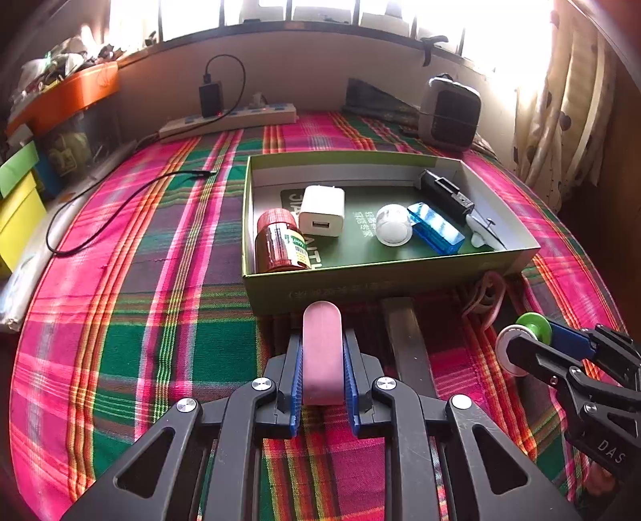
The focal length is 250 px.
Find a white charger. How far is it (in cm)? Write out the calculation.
Position in the image: (321, 216)
Endpoints: (300, 208), (344, 212)
Size in the image = √((344 - 300)² + (212 - 208)²) = 44 px
Real size ≈ 3.2 cm
Distance from the camera = focal length · real size / size in the image = 250 · 3.2 / 44 = 18.2 cm
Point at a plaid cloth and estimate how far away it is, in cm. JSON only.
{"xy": [134, 324], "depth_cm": 12.7}
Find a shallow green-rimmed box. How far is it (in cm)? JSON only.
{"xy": [277, 180], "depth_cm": 22.4}
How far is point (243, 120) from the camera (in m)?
0.355
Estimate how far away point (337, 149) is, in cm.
30.3
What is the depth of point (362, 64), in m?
0.382
